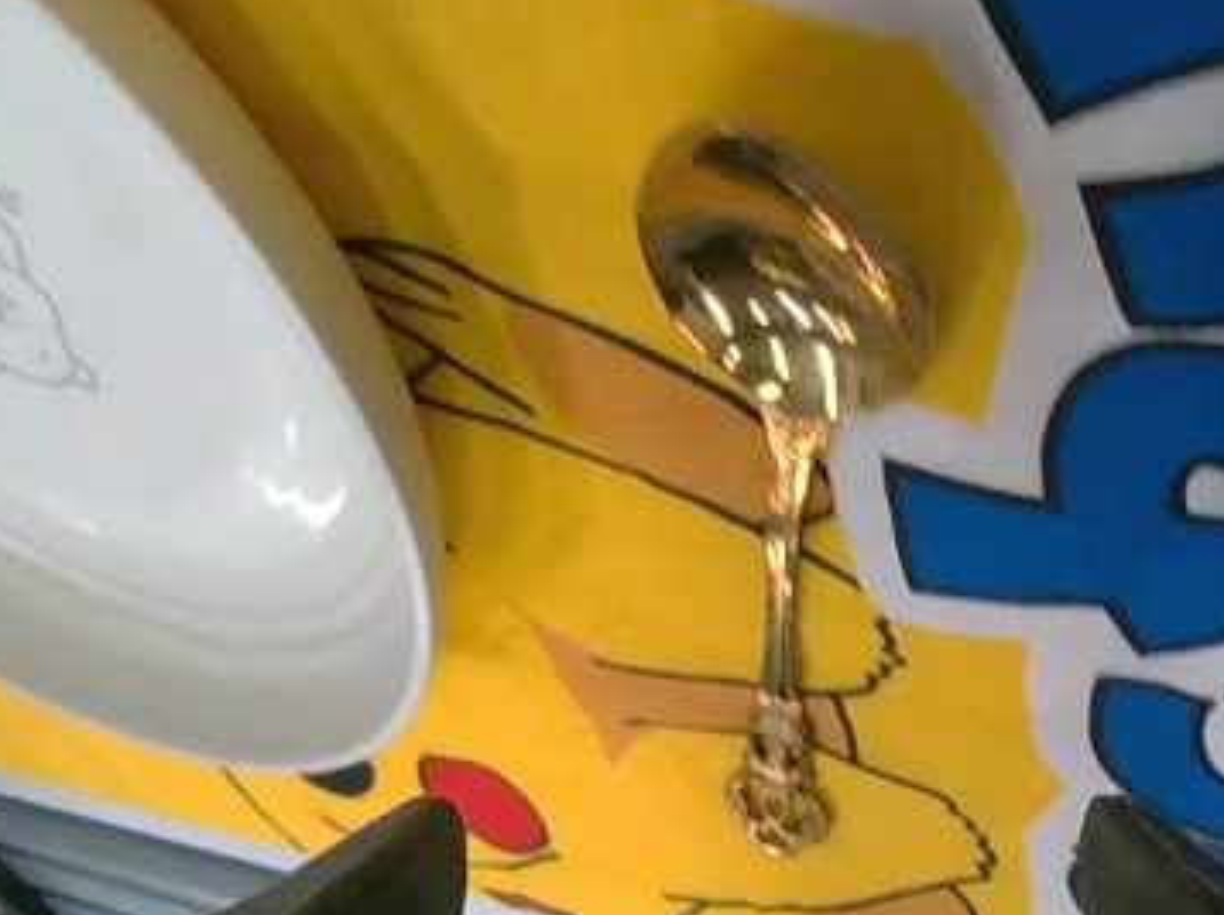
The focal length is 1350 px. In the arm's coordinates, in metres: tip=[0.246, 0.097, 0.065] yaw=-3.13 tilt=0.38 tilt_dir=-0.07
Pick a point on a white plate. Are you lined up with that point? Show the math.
White plate: at (53, 375)
Spot straight below the gripper: (911, 523)
Gap right in the picture: about -0.154 m
Gap up in the picture: about -0.019 m, ignoring height (the point only appears above the landing spot because of the viewpoint)
Picture right, in the arm's axes = (cos(yaw), sin(yaw)) = (cos(-3.13), sin(-3.13)) = (-1.000, -0.012)
Picture up, in the arm's axes = (-sin(yaw), cos(yaw)) = (0.012, -1.000)
Move = gap right * picture right + gap up * picture up = -0.154 * (-1.000, -0.012) + (-0.019) * (0.012, -1.000) = (0.154, 0.021) m
Target = tip + move = (0.246, 0.097) + (0.154, 0.021) = (0.400, 0.118) m
Length of the move = sqrt(0.154^2 + 0.021^2) = 0.155 m
Lined up (within 0.02 m)? 0.155 >= 0.02, so no
